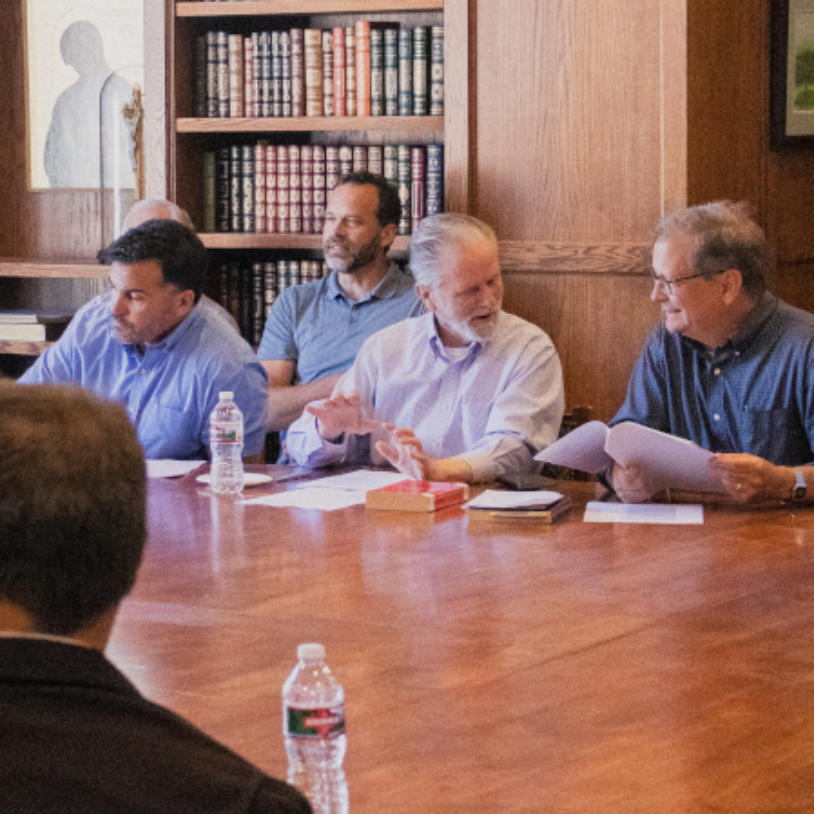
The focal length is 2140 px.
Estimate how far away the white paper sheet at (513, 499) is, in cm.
440.2
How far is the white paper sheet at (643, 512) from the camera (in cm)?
433.2
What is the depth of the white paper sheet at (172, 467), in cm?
503.9
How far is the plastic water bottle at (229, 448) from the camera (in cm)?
475.8
